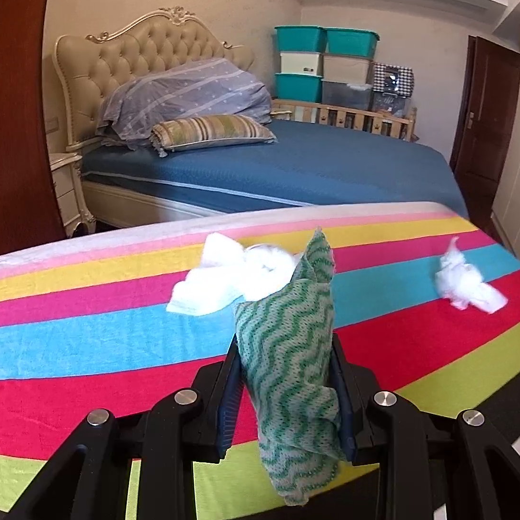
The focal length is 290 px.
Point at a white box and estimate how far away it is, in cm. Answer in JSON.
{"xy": [296, 63], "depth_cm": 275.2}
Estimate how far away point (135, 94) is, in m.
1.154
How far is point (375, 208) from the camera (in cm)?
41.9
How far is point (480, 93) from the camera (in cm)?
249.8
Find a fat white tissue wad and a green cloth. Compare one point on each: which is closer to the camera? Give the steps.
Fat white tissue wad: at (460, 282), depth ≈ 23.7 cm
Green cloth: at (285, 329), depth ≈ 9.6 cm
Comparison: 9.6 < 23.7
Answer: green cloth
